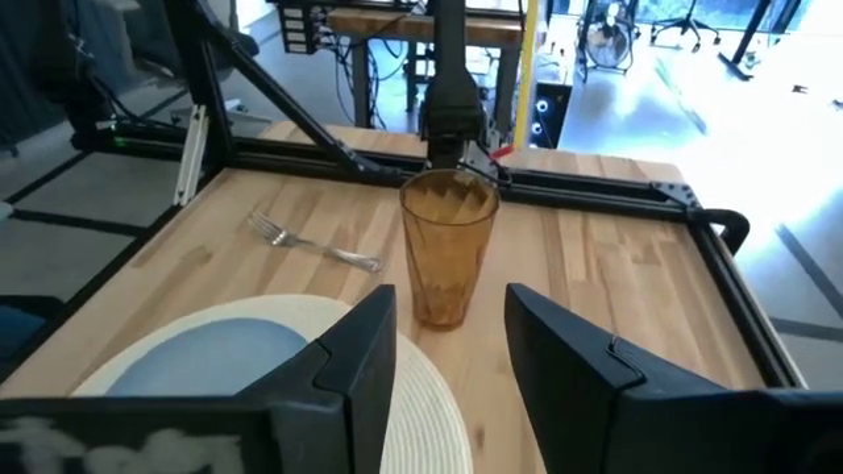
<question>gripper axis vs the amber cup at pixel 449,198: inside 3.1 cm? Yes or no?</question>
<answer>no</answer>
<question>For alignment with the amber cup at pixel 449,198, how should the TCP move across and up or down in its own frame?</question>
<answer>Move 0.019 m to the right and 0.058 m down.</answer>
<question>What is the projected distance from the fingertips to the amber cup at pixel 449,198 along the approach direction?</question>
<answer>Something like 0.310 m.</answer>
